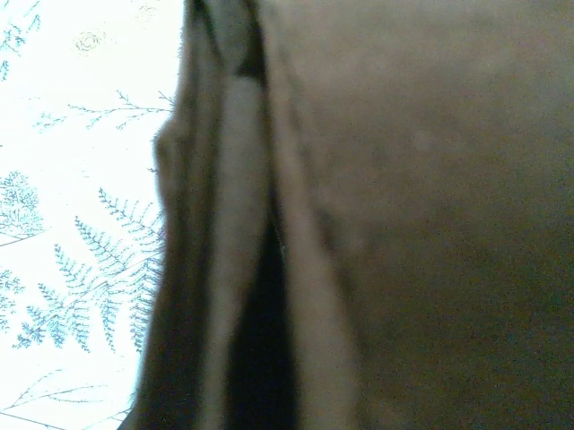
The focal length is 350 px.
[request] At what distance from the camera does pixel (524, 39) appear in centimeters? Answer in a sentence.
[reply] I'd estimate 20.4 cm.
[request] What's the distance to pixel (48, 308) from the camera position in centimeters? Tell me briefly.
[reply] 17.7 cm or so.
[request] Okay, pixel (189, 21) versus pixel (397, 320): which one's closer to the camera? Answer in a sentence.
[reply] Pixel (397, 320) is nearer.
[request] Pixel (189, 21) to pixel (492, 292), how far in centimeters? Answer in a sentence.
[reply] I get 24.0 cm.
